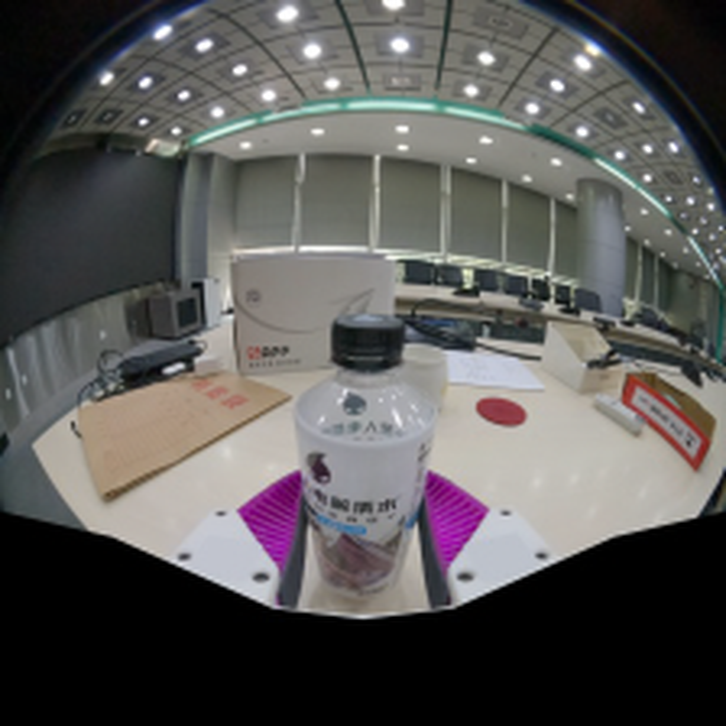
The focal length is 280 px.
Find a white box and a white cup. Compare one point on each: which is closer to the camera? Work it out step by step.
White box: pixel (286, 306), depth ≈ 49.0 cm
White cup: pixel (426, 367), depth ≈ 38.6 cm
Comparison: 38.6 < 49.0
Closer: white cup
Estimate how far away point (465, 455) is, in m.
0.321
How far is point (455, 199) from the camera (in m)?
4.589
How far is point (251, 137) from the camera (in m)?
3.030
